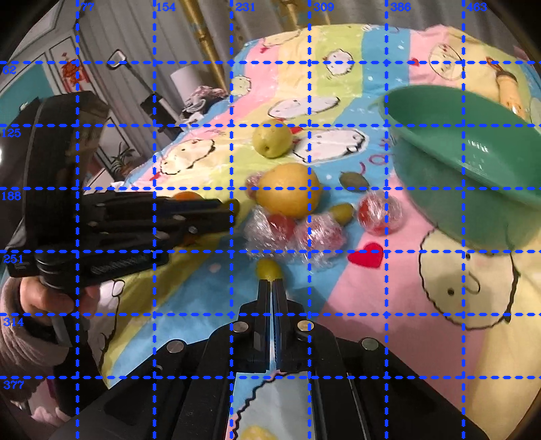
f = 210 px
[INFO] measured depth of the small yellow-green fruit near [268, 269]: 14.7 centimetres
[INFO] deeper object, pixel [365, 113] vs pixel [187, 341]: pixel [365, 113]
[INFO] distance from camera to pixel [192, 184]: 30.8 centimetres
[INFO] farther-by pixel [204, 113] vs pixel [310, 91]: 22.3 centimetres
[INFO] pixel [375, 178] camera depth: 19.2 centimetres
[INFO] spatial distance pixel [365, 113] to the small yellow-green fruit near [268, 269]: 33.5 centimetres
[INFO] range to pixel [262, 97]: 53.0 centimetres
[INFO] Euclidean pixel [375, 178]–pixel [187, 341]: 23.1 centimetres
